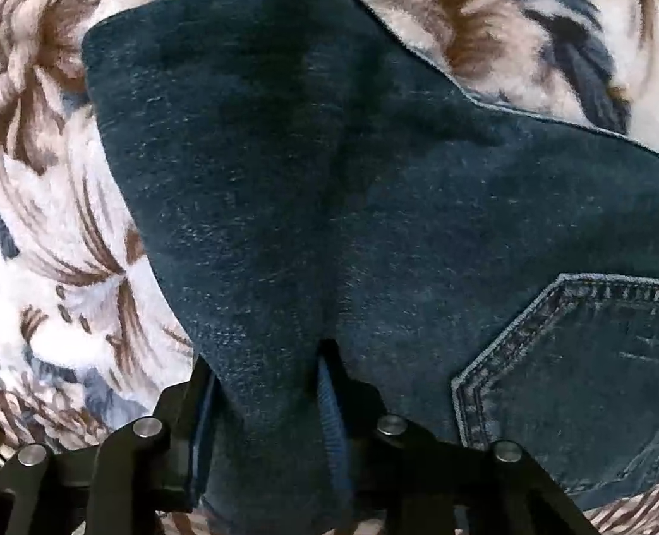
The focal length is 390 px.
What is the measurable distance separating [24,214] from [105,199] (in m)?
0.058

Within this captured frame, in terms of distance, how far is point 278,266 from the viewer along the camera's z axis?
0.106 meters

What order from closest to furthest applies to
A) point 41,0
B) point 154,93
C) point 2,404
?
point 154,93 < point 41,0 < point 2,404

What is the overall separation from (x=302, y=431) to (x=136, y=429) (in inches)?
2.21

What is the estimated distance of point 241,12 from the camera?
9.3cm

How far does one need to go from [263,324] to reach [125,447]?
4.9cm

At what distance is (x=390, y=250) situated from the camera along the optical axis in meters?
0.132

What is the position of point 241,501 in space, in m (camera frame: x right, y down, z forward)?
(-0.027, 0.079, 0.113)

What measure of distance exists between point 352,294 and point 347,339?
0.017m

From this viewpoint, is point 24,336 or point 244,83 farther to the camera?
point 24,336

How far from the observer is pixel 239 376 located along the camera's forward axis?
101mm

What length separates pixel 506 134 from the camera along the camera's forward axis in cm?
12.0

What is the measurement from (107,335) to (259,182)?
5.44 inches

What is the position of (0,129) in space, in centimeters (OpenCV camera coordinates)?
(-16.4, -7.0, 13.7)

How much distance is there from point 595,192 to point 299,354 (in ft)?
0.396

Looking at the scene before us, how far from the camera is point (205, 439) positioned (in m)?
0.079

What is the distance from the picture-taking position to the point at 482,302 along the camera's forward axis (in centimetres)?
13.7

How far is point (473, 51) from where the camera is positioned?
0.119 meters

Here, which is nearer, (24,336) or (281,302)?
(281,302)

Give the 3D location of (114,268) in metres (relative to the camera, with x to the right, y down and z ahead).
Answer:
(-0.100, 0.001, 0.163)

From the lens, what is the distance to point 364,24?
113 mm

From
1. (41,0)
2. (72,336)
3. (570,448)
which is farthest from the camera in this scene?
(72,336)

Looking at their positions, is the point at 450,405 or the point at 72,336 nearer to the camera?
the point at 450,405
